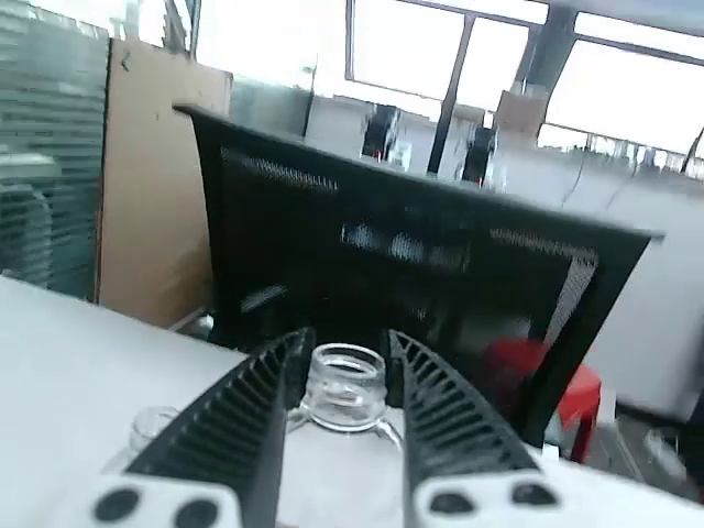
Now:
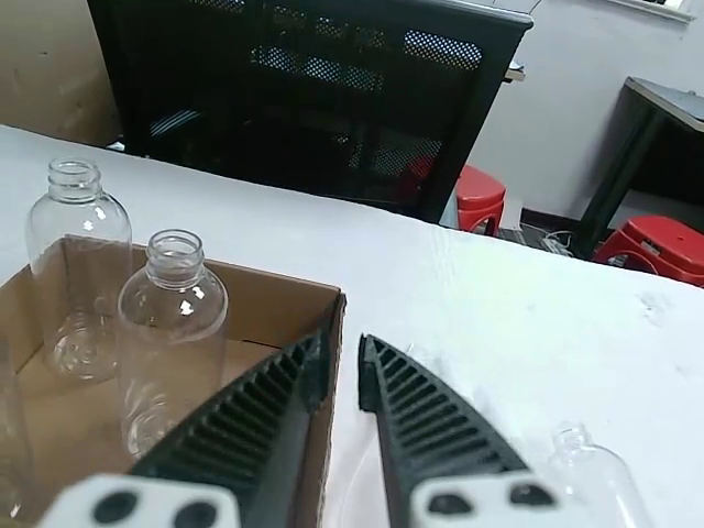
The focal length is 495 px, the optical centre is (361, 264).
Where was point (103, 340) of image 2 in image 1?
out of view
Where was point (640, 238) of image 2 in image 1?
out of view
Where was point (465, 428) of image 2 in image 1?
on the gripper
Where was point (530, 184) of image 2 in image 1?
[624, 371]
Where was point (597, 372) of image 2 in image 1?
out of view
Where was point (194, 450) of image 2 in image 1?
on the gripper
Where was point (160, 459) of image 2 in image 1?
on the gripper
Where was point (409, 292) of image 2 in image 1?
out of view
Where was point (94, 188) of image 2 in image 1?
hidden
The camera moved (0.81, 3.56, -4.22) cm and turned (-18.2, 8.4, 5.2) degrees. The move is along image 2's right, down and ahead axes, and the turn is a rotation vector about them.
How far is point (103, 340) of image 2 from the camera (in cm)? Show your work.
In image 1: out of view, so can't triangulate
Depth ≈ 29.5 cm
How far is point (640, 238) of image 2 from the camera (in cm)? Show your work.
In image 1: out of view, so can't triangulate
Depth ≈ 165.4 cm
